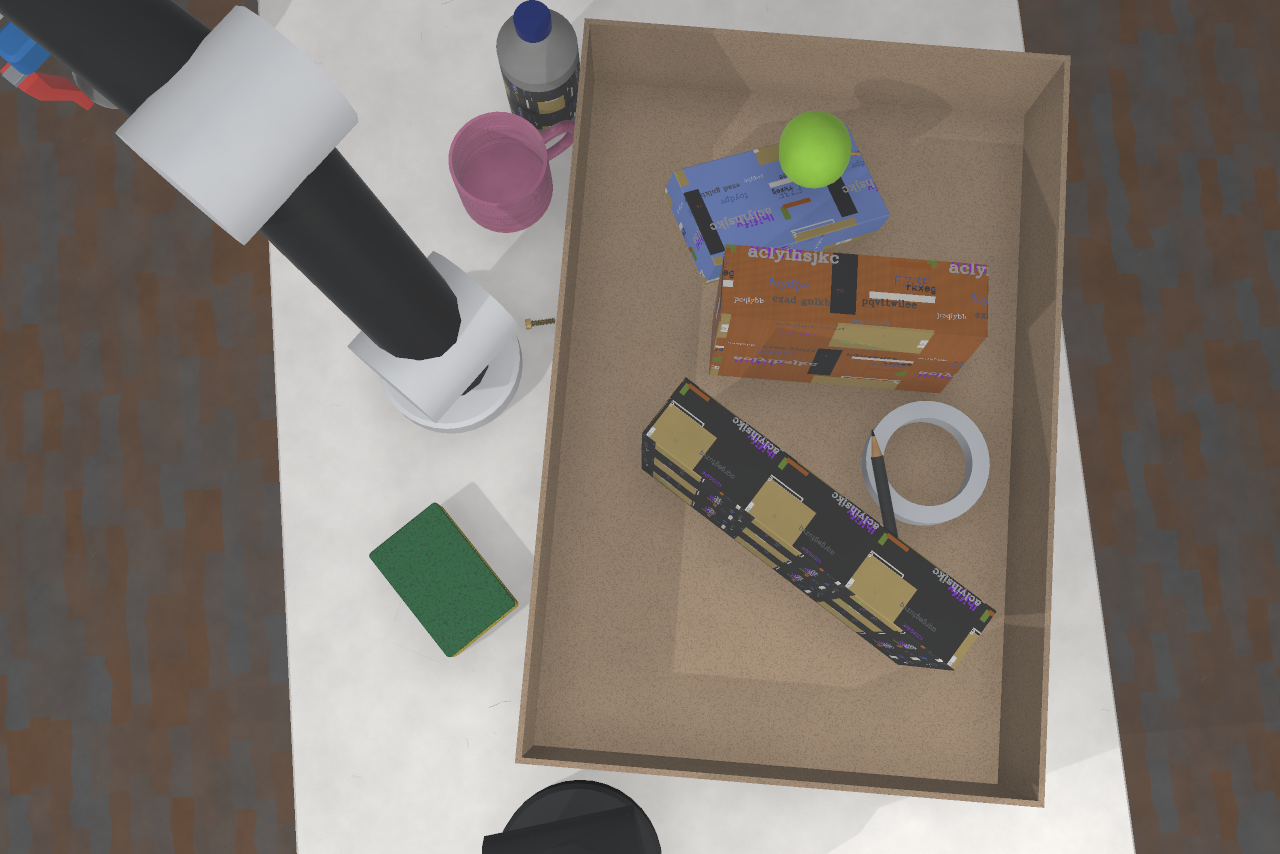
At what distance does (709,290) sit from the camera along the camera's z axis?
1.195 meters

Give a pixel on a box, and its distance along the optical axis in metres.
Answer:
[769,207], 1.136 metres

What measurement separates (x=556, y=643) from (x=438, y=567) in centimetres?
12.0

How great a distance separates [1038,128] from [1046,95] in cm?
3.0

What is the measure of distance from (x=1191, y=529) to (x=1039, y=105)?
0.871 metres

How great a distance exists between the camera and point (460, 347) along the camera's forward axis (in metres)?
1.040

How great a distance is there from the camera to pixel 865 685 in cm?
114.2

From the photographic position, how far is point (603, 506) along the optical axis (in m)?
1.165

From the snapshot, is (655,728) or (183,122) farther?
(655,728)

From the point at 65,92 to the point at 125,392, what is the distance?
2.820 ft

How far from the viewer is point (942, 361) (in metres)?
1.087

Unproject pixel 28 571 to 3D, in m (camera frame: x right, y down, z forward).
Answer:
(-0.823, 0.194, 1.814)

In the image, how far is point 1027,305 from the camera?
3.797ft

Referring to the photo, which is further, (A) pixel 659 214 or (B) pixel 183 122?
(A) pixel 659 214

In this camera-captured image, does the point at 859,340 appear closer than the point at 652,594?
Yes

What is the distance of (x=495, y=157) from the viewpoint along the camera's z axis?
1.212 metres

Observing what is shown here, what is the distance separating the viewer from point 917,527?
45.77 inches

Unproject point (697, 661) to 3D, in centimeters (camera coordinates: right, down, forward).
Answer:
(4.9, 19.9, 114.5)
